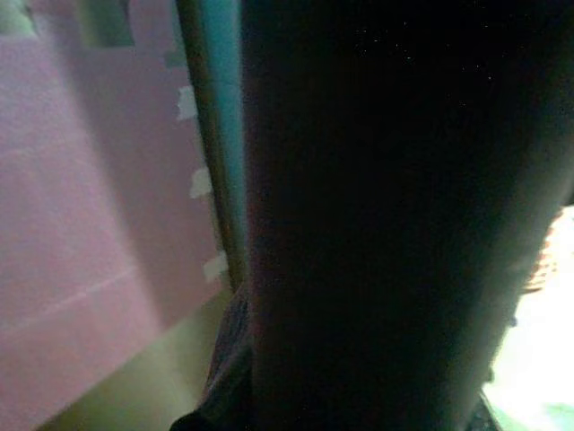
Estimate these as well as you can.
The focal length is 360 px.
**Question:** what depth is the surface at column 47, row 44 at
**Answer:** 27.5 cm

**Question:** The surface at column 405, row 375 — depth?
**Answer:** 6.0 cm

**Question:** How far does the surface at column 75, row 202 lie from the point of view of this shot?
**Answer:** 32.2 cm

**Question:** Quick one: the surface at column 41, row 162 nearer the lens than the surface at column 404, row 374? Write 1 for yes and 0 for no.
**Answer:** 0

